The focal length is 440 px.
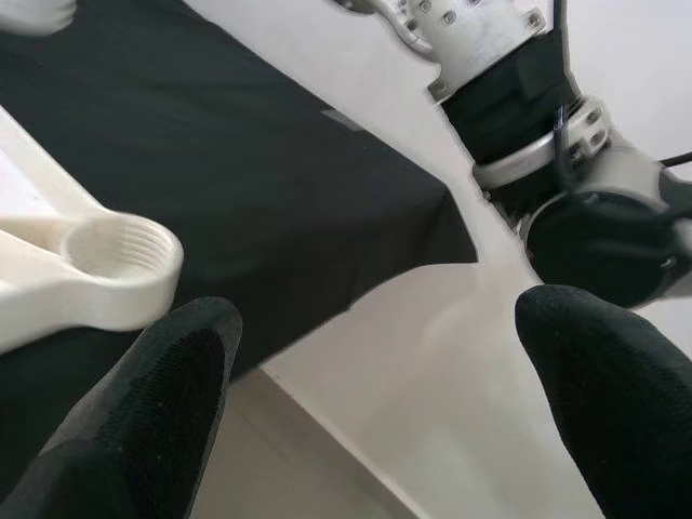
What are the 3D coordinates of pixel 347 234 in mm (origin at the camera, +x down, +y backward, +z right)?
(-27, -458, -3)

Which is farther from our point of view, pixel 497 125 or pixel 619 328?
pixel 497 125

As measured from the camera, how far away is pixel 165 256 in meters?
0.241

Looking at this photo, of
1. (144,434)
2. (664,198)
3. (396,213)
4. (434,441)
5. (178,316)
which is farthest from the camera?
(434,441)

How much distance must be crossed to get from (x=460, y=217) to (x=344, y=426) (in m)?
0.539

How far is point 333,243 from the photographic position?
44.1 centimetres

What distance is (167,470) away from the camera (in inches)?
2.56

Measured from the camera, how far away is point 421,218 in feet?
1.862

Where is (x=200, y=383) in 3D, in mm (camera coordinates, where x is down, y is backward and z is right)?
(22, -78, -26)

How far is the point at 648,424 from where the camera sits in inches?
2.58

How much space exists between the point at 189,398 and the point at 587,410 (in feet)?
0.228

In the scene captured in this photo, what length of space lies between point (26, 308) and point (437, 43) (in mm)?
235

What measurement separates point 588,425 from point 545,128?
17.1cm

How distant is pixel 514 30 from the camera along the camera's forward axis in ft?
0.657

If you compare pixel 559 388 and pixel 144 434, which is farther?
pixel 559 388

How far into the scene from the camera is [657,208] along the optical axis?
7.73 inches

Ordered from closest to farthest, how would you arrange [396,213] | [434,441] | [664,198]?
[664,198] → [396,213] → [434,441]

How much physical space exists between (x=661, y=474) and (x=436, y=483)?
900 millimetres

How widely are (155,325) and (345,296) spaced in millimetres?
415

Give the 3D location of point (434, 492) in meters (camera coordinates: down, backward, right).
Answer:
(0.458, -0.869, 0.166)

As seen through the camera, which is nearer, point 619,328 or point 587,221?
point 619,328

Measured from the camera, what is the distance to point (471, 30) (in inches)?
8.05

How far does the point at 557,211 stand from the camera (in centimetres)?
21.9
